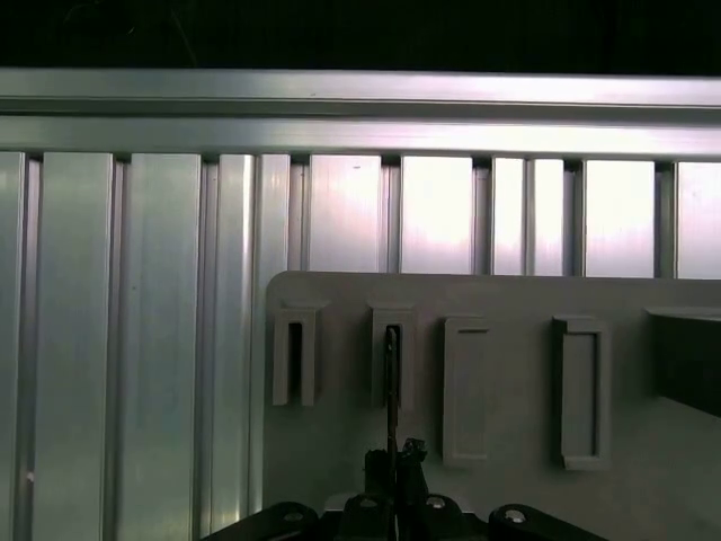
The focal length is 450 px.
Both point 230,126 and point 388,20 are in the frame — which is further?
point 388,20

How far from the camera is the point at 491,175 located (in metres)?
0.196

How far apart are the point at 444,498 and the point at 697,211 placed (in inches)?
6.78

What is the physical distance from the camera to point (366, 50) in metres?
0.991

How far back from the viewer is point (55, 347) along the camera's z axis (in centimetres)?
19.4

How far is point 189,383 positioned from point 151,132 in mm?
112

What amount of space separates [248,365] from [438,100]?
5.57 inches

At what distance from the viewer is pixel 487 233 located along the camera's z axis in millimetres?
196

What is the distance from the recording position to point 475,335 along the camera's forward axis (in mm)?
178

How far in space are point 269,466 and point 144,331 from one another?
0.079 m

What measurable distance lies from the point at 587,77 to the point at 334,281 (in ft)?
0.470

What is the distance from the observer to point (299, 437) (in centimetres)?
18.7

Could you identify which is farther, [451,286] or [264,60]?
[264,60]

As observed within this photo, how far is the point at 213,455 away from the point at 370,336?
8.6 cm

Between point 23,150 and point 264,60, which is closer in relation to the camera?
point 23,150

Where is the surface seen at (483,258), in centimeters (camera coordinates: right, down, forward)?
(5.5, -0.8, 19.6)

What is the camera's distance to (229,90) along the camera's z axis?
7.63 inches

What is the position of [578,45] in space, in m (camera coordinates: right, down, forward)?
(0.490, -0.515, 0.985)

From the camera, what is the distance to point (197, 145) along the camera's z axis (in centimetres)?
19.5

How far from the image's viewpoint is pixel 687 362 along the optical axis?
0.166 metres

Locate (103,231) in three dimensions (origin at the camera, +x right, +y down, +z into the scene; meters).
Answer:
(-0.113, -0.020, 0.195)
